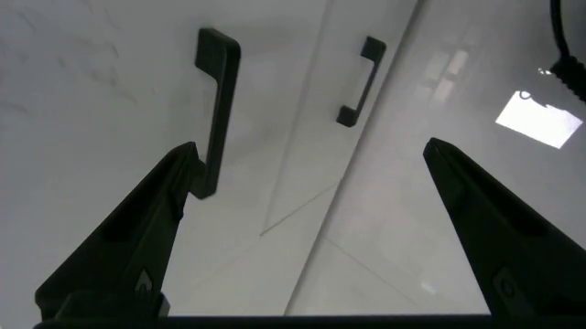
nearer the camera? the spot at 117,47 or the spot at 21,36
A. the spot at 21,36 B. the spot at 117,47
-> A
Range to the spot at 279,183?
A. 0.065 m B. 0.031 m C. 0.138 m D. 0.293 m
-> D
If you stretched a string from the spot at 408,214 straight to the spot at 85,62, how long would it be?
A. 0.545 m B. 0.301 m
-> A
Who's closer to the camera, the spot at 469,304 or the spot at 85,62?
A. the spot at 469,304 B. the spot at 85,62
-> B
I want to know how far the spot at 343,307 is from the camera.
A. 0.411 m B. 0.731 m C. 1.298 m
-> B
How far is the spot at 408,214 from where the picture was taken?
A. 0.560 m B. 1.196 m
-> A
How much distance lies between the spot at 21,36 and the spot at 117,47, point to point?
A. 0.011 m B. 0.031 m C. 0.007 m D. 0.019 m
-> B
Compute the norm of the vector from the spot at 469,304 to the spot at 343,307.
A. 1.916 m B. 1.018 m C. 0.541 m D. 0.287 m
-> D
